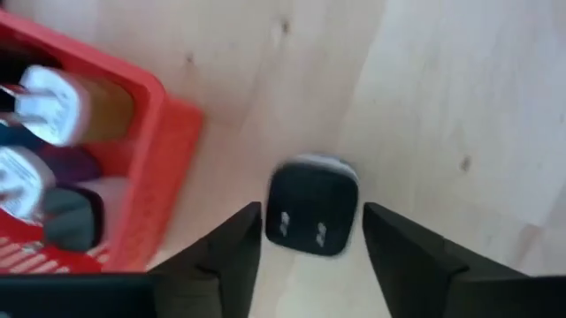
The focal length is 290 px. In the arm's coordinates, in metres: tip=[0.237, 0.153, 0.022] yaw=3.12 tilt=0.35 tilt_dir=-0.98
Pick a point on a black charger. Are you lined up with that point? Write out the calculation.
Black charger: at (314, 211)
Spot straight below the gripper: (311, 212)
Error right in the image ≈ 0.002 m
Error up in the image ≈ 0.002 m
Image right, in the arm's axes = (cos(yaw), sin(yaw)) = (cos(3.12), sin(3.12)) = (-1.000, 0.022)
Image up, in the arm's axes = (-sin(yaw), cos(yaw)) = (-0.022, -1.000)
Move = error right × image right + error up × image up = 0.002 × (-1.000, 0.022) + 0.002 × (-0.022, -1.000) = (-0.002, -0.002) m
Target = tip + move = (0.237, 0.153) + (-0.002, -0.002) = (0.235, 0.151) m
Length of the move = √((-0.002)² + (-0.002)²) = 0.003 m
Lined up (within 0.02 m)? 0.003 < 0.02, so yes
